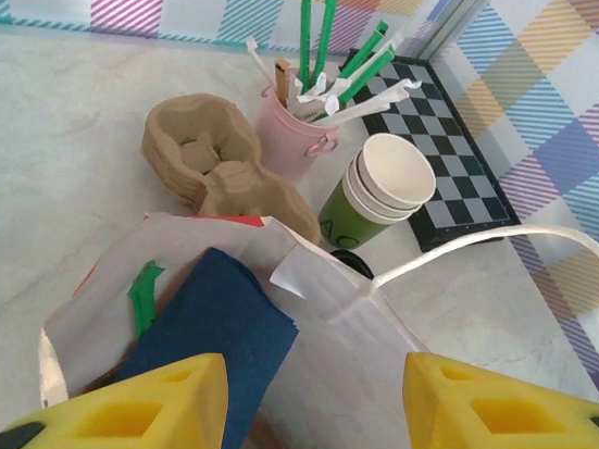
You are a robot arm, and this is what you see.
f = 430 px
### Range to the spot at (187,412)? Answer in a sentence.
The spot at (187,412) is at a depth of 68 millimetres.

### Range to the spot at (222,63)? Answer in a sentence.
The spot at (222,63) is at a depth of 620 millimetres.

### Range to the spot at (524,67)? Answer in a sentence.
The spot at (524,67) is at a depth of 699 millimetres.

